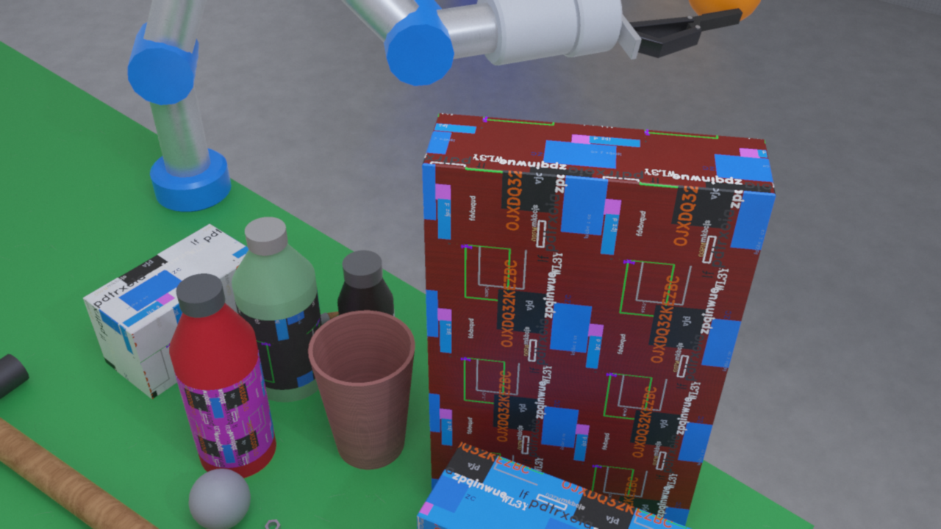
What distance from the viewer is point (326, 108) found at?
250.5cm

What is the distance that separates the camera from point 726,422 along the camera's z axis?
1.670m

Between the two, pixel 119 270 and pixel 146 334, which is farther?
pixel 119 270

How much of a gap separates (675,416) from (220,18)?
2.664 m

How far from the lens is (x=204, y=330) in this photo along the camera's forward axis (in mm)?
613

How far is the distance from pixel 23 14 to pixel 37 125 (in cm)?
216.7

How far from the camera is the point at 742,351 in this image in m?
1.808

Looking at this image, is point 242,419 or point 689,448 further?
point 242,419

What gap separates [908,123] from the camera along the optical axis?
2474 millimetres

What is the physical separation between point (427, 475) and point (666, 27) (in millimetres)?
473

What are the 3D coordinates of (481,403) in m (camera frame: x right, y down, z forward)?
(0.007, 0.092, 0.604)

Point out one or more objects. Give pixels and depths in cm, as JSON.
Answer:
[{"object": "ball", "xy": [219, 499], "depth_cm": 63.6}, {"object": "box", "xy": [587, 296], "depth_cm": 53.1}]

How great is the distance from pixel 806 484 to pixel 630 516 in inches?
44.62

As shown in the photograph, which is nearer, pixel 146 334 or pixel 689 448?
pixel 689 448

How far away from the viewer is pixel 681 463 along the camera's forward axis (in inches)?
24.18

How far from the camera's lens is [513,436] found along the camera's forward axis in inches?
24.44

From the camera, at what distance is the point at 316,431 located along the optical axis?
73.2 cm

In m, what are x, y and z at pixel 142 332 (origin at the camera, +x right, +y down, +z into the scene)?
(-0.256, 0.053, 0.715)
